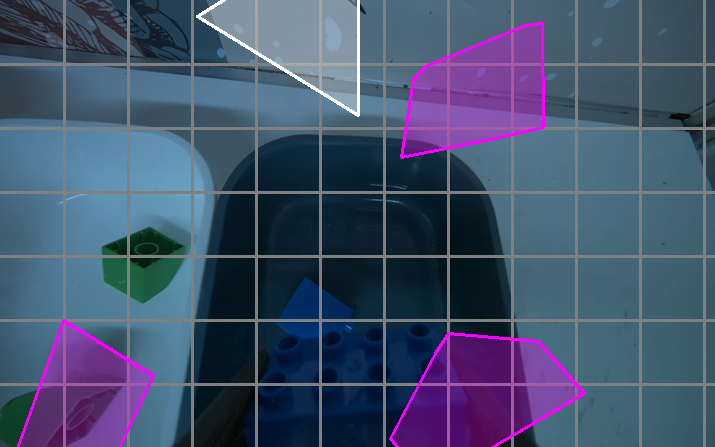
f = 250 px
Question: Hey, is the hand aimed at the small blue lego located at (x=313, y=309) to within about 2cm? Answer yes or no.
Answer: No

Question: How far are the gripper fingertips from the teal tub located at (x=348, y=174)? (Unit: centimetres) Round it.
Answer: 12cm

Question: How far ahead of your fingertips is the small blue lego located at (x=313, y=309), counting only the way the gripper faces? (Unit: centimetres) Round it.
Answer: 5cm

